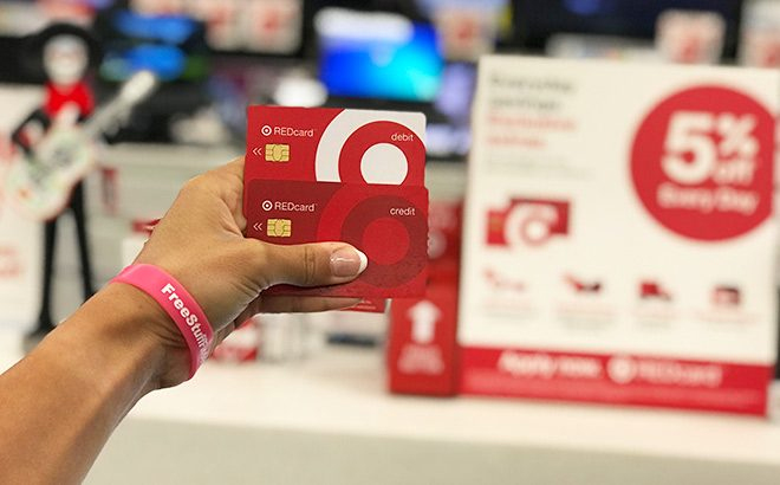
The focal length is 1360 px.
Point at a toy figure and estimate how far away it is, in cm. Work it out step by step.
Pixel: (60, 109)
Opposite edges: (51, 329), (63, 24)
Apparent span = √((63 − 51)² + (329 − 24)²) = 305 px
True span ≈ 25.0 cm
Depth = focal length × true span ÷ apparent span = 1360 × 25.0 ÷ 305 = 111.5 cm
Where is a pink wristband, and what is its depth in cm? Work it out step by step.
Pixel: (174, 308)
Opposite edges: (137, 265), (208, 351)
Apparent span = √((208 − 137)² + (351 − 265)²) = 112 px
True span ≈ 6.4 cm
Depth = focal length × true span ÷ apparent span = 1360 × 6.4 ÷ 112 = 77.7 cm
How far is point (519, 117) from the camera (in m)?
1.053
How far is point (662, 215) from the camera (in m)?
1.043
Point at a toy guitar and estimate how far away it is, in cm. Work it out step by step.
Pixel: (69, 154)
Opposite edges: (14, 205), (151, 73)
Apparent span = √((151 − 14)² + (205 − 73)²) = 190 px
True span ≈ 15.6 cm
Depth = focal length × true span ÷ apparent span = 1360 × 15.6 ÷ 190 = 111.7 cm
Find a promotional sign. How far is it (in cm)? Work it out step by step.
Pixel: (622, 234)
Opposite edges: (611, 64), (629, 401)
Apparent span = √((629 − 611)² + (401 − 64)²) = 337 px
True span ≈ 25.8 cm
Depth = focal length × true span ÷ apparent span = 1360 × 25.8 ÷ 337 = 104.1 cm
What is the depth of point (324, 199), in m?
0.801
